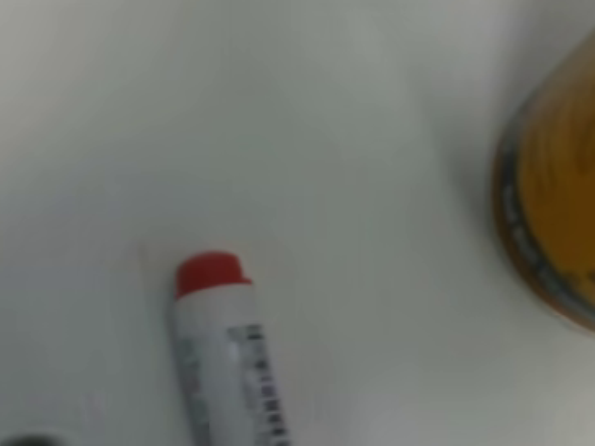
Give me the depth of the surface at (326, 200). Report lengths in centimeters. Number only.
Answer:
20.2
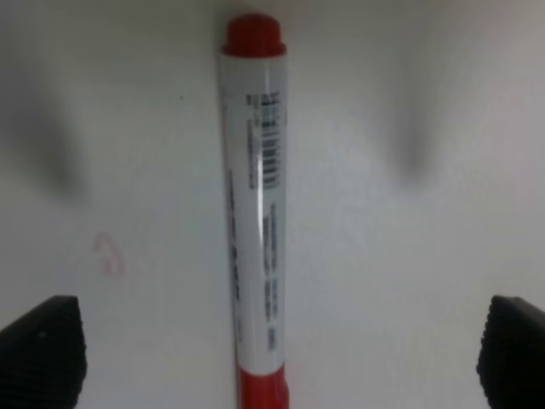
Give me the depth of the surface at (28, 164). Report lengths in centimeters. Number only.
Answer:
13.5
